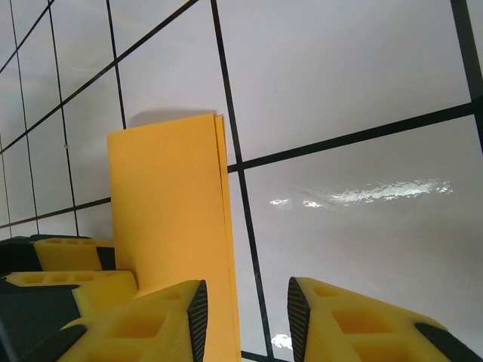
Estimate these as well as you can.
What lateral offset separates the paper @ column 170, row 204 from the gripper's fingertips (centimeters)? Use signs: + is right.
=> -4.5
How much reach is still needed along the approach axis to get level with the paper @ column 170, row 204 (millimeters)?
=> 87
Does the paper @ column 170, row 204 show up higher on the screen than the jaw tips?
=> yes
